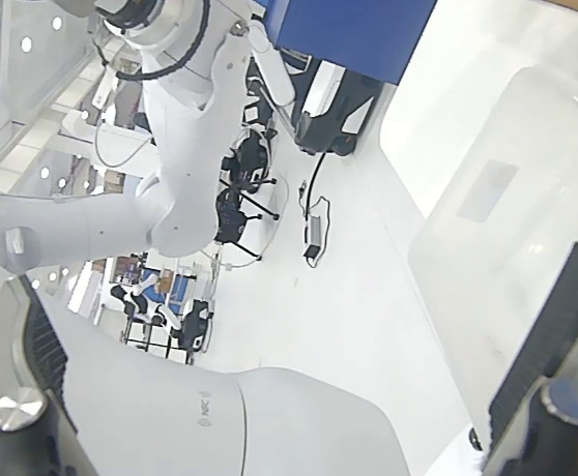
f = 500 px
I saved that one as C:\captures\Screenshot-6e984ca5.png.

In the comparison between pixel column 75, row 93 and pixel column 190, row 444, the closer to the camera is pixel column 190, row 444.
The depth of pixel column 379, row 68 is 1.49 m.
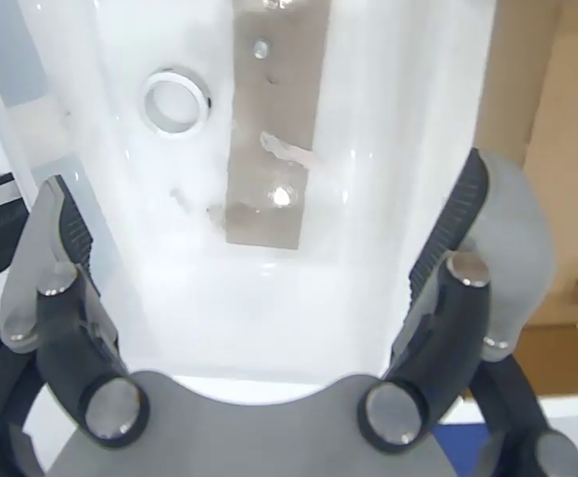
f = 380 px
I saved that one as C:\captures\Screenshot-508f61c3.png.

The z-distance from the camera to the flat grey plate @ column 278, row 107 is 0.25 m.
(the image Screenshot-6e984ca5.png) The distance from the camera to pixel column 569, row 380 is 0.08 m.
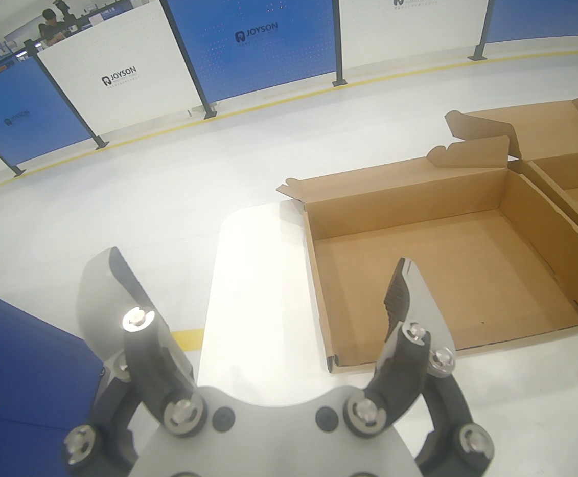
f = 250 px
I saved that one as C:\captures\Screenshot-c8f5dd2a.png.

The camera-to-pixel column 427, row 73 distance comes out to 2.59 m.
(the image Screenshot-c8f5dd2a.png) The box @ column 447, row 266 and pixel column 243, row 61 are 3.09 m apart.
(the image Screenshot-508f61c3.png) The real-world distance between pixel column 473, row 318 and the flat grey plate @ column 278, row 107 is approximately 0.20 m.
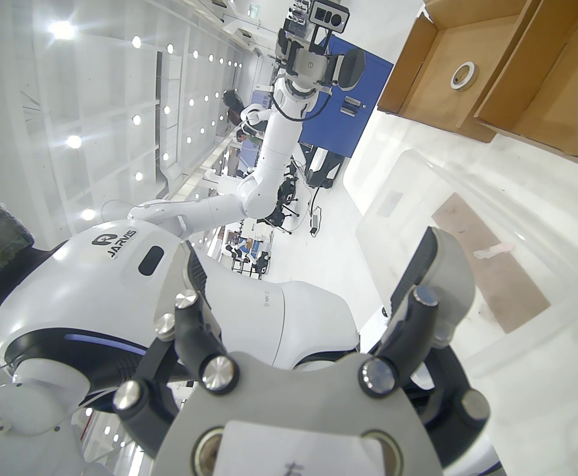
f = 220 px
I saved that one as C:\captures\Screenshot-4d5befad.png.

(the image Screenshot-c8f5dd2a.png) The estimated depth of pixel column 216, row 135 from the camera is 2.57 m.
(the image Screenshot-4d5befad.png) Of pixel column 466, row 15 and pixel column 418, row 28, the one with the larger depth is pixel column 418, row 28.
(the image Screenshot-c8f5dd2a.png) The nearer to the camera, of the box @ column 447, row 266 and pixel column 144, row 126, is the box @ column 447, row 266.
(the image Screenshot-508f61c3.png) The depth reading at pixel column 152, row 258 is 0.34 m.
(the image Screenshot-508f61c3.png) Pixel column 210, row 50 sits 0.22 m from the camera.
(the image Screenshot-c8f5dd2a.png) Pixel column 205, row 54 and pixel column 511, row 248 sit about 3.17 m from each other.
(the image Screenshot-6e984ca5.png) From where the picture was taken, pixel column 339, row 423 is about 0.50 m away.
